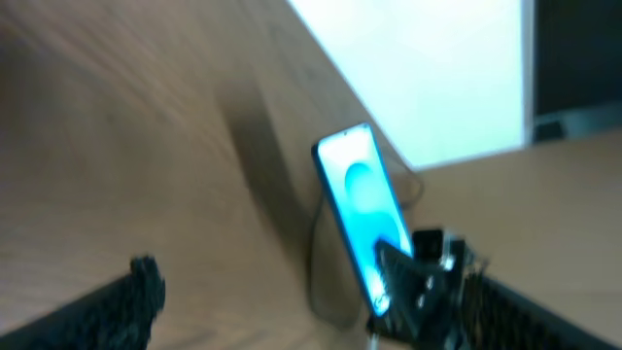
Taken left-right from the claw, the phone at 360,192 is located 0.040 metres right.
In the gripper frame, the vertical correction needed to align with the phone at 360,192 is 0.059 metres down.
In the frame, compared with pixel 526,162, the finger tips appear lower.
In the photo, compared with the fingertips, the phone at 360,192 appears higher.
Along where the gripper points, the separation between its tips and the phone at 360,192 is 0.163 metres.
